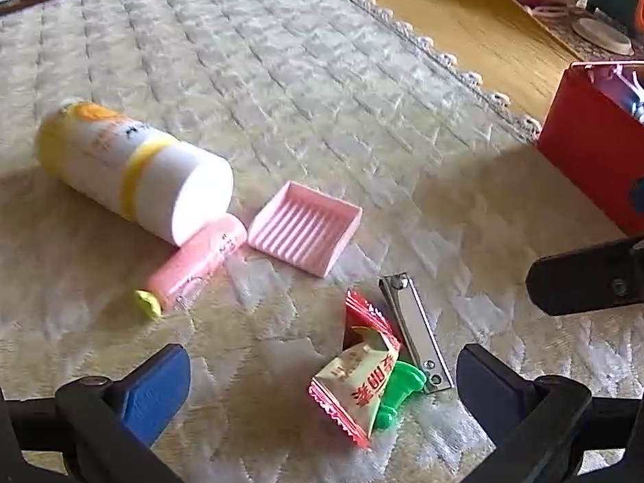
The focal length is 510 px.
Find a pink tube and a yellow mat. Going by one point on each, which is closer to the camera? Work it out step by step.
Pink tube: pixel (189, 273), depth ≈ 21.0 cm
Yellow mat: pixel (467, 7), depth ≈ 52.6 cm
Depths: 21.0 < 52.6
Closer: pink tube
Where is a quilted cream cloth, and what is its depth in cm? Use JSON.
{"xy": [261, 61], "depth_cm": 37.7}
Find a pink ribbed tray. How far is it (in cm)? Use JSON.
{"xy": [306, 226], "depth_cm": 24.8}
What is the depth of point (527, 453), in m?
0.067
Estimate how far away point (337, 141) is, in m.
0.309
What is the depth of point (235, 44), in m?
0.397
